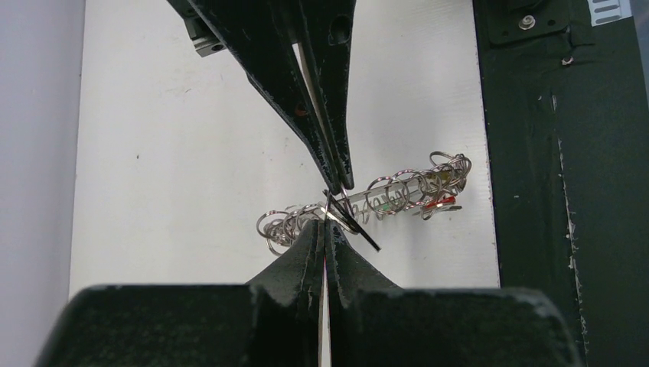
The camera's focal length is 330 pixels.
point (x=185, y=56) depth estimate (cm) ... 50.8
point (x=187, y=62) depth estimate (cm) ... 50.4
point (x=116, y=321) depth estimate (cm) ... 3.2
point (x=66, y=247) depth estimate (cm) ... 57.8
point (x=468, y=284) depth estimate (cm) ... 32.4
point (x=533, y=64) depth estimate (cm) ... 32.4
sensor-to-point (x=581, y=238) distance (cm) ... 29.2
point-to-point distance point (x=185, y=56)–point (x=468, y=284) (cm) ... 49.9
